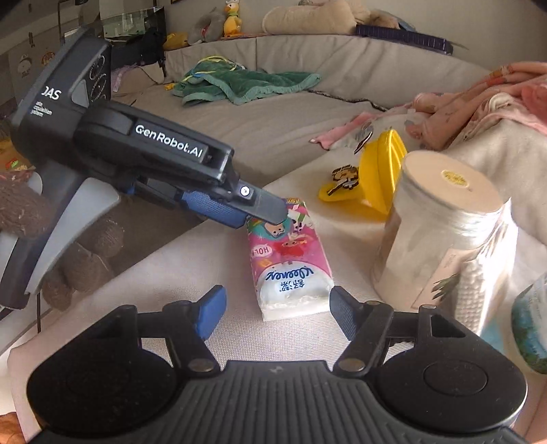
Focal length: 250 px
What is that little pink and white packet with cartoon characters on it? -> A pack of tissues
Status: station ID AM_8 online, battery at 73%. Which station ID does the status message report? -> Station AM_8
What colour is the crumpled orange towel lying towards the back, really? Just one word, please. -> Green
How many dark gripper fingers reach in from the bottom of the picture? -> There are two gripper fingers.
what is distance of the green towel located at 239,83 to the camera
(Unit: centimeters) -> Somewhere near 86.9 centimetres.
